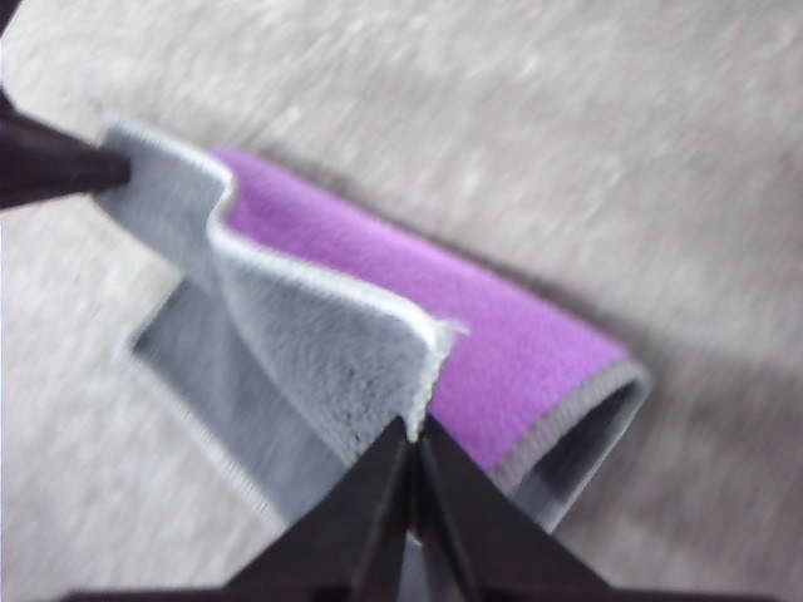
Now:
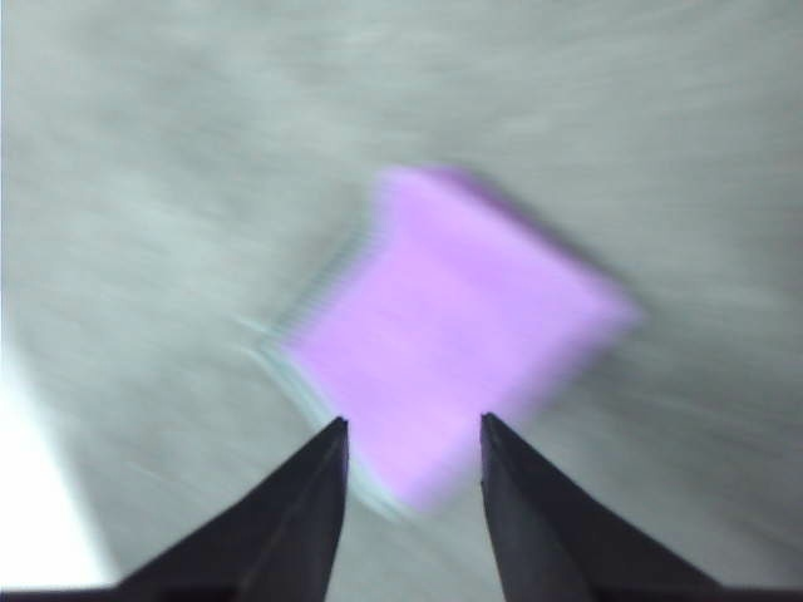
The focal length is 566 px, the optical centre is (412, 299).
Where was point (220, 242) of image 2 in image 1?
[91, 296]
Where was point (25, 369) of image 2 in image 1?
out of view
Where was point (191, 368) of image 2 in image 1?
[68, 415]
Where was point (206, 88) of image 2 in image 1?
hidden
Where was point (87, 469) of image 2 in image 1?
out of view
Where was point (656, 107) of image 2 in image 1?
[404, 48]
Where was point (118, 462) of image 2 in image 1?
[15, 523]
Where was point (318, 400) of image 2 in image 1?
[159, 405]
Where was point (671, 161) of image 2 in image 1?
[419, 85]
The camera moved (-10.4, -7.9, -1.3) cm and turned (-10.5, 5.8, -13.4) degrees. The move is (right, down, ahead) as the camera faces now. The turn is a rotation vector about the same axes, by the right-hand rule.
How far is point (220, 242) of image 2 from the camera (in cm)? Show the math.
Same point in image 1: (91, 296)
Lens distortion: small
Without the rotation = (91, 296) rotated by (10.5, -5.8, 13.4) degrees = (22, 98)
Shift in x = 22 - 220 = -198 px
Pixels from centre = 22 - 412 = -390 px
Depth = (focal length * move right - pixels from centre * move ahead) / shift = (566 * (-10.4) - (-390) * (-1.3)) / (-198) = (-5886.4 - 507) / (-198) = -6393.4 / (-198) = 32.3 cm
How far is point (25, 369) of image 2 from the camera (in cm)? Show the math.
Same point in image 1: out of view, so can't triangulate
Depth ≈ 35.8 cm
